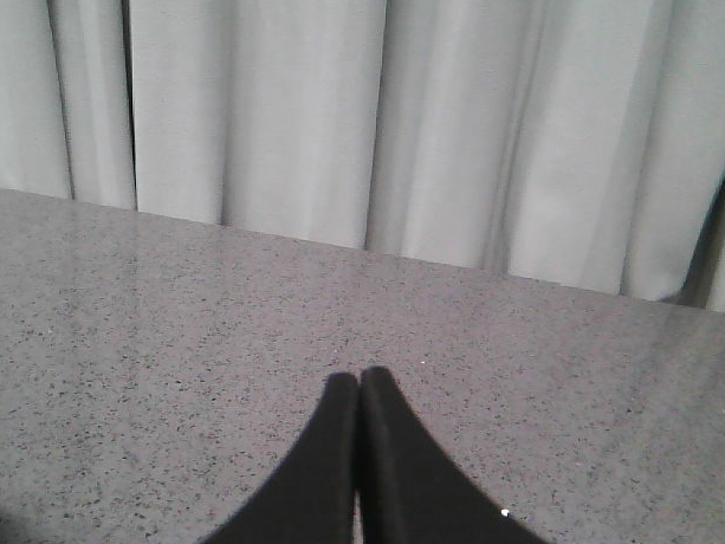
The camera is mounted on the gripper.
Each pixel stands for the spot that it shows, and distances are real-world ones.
**Question:** How much distance lies between point (625,349) and point (251,309), point to point?
**Answer:** roughly 348 mm

**Question:** the depth at point (709,43)?
**Answer:** roughly 549 mm

**Question:** is point (311,432) nearer to camera compared to point (625,349)
**Answer:** yep

**Question:** From where the camera is, is point (410,523) the more distant one compared to point (261,49)?
**Answer:** nope

**Question:** Are the camera and point (251,309) separated by more than 300 mm?
**Answer:** yep

**Question:** From the camera, how far is point (694,91)?
**Answer:** roughly 571 mm

